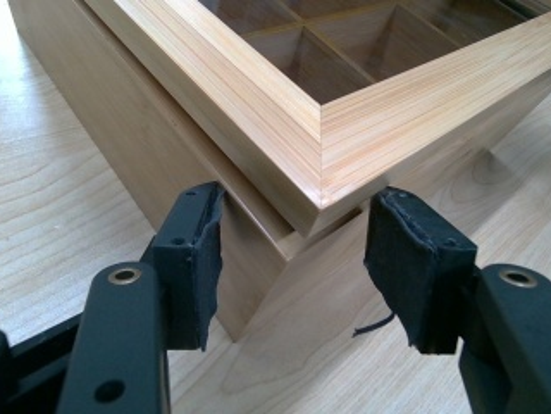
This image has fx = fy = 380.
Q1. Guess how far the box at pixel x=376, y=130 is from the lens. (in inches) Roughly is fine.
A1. 4in, roughly.

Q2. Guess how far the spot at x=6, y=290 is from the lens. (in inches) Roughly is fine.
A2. 5in, roughly.

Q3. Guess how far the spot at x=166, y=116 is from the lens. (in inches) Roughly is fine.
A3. 4in, roughly.

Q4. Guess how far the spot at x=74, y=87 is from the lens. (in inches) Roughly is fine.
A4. 7in, roughly.

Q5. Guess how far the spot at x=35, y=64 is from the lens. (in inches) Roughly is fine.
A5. 8in, roughly.

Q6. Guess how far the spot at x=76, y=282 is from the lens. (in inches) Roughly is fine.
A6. 6in, roughly.

